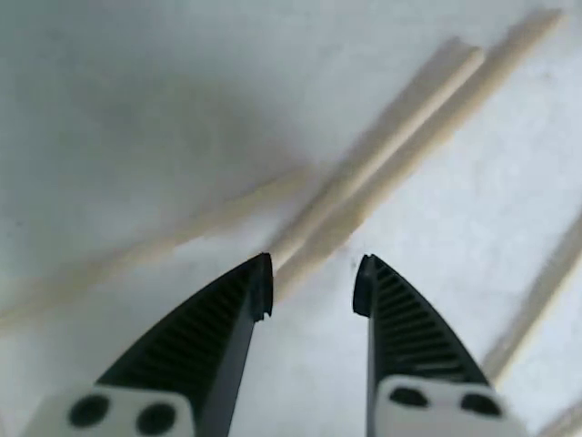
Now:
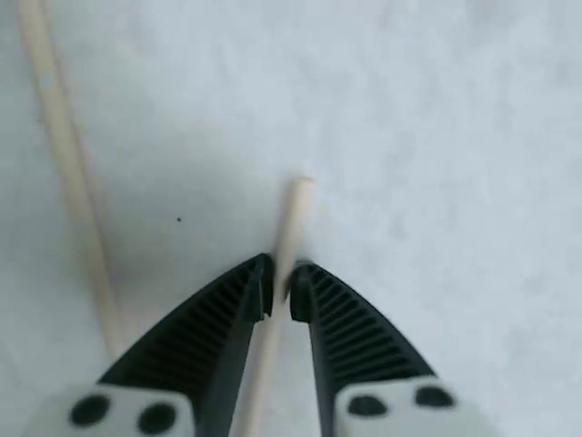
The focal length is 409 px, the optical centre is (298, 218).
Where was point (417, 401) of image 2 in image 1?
on the gripper
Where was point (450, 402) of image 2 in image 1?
on the gripper
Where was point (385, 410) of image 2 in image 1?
on the gripper
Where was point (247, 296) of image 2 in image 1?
on the gripper
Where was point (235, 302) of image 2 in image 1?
on the gripper
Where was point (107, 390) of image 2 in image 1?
on the gripper
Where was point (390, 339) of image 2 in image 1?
on the gripper
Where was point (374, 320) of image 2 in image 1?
on the gripper
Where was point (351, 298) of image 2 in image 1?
on the gripper
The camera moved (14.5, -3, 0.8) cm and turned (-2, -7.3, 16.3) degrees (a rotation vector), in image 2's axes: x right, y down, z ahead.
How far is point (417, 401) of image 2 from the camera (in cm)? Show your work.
In image 1: it moves with the camera, so can't triangulate
Depth ≈ 7.8 cm
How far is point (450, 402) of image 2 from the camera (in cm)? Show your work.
In image 1: it moves with the camera, so can't triangulate
Depth ≈ 7.8 cm
